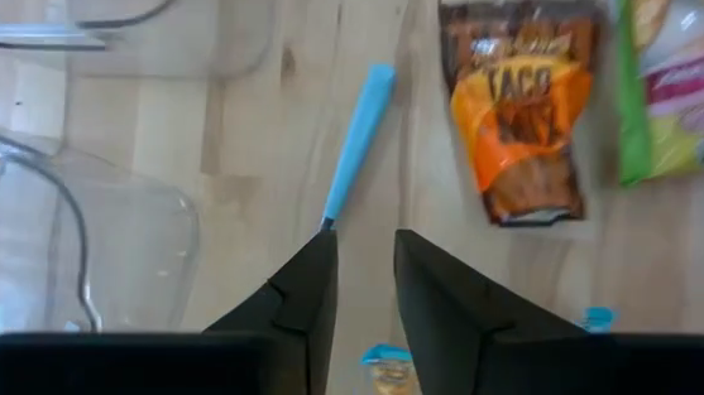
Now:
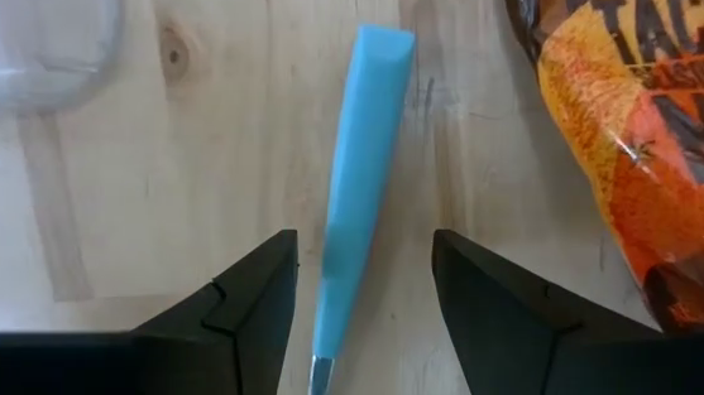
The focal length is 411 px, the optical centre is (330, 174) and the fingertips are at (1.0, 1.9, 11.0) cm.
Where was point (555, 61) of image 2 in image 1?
[460, 92]
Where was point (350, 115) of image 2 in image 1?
[360, 105]
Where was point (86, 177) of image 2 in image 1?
[233, 115]
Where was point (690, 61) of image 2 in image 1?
[521, 100]
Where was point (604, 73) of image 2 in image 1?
[480, 99]
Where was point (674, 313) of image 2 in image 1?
[493, 213]
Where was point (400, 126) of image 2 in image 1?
[384, 109]
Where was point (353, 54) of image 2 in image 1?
[366, 77]
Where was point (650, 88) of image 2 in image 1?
[497, 108]
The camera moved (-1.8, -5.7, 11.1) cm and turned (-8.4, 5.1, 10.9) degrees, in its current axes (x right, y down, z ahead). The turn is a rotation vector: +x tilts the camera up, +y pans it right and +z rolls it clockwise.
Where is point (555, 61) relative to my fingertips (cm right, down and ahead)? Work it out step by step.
Same point in image 1: (460, 92)
Lens distortion: small
Corrected for the turn = (460, 92) rotated by (8.4, -5.1, -10.9) degrees = (402, 9)
Parallax in x = 402 − 555 = -153 px
Pixels from centre = 402 − 330 = 72 px
Depth = (focal length × move right − pixels from centre × move ahead) ÷ parallax = (411 × (-1.8) − 72 × 11.1) ÷ (-153) = (-739.8 − 799.2) ÷ (-153) = -1539 ÷ (-153) = 10.1 cm
Right of the camera = (x − centre x) × depth ÷ focal length = (555 − 330) × 10.1 ÷ 411 = 5.5 cm
Down from the camera = (y − centre y) × depth ÷ focal length = (61 − 174) × 10.1 ÷ 411 = -2.8 cm
From the fingertips = (right, down, depth) − fingertips = (5.5, -2.8, 10.1) − (1.0, 1.9, 11.0) = (4.5, -4.7, -0.9) cm
Between the fingers? no
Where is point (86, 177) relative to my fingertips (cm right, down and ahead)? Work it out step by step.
Same point in image 1: (233, 115)
Lens distortion: small
Corrected for the turn = (233, 115) rotated by (8.4, -5.1, -10.9) degrees = (174, 74)
Parallax in y = 74 − 177 = -103 px
Pixels from centre = 74 − 174 = -100 px
Depth = (focal length × move down − pixels from centre × move ahead) ÷ parallax = (411 × (-5.7) − (-100) × 11.1) ÷ (-103) = (-2342.7 − (-1110)) ÷ (-103) = -1232.7 ÷ (-103) = 12.0 cm
Right of the camera = (x − centre x) × depth ÷ focal length = (86 − 330) × 12.0 ÷ 411 = -7.1 cm
Down from the camera = (y − centre y) × depth ÷ focal length = (177 − 174) × 12.0 ÷ 411 = 0.1 cm
From the fingertips = (right, down, depth) − fingertips = (-7.1, 0.1, 12.0) − (1.0, 1.9, 11.0) = (-8.1, -1.8, 1.0) cm
Between the fingers? no
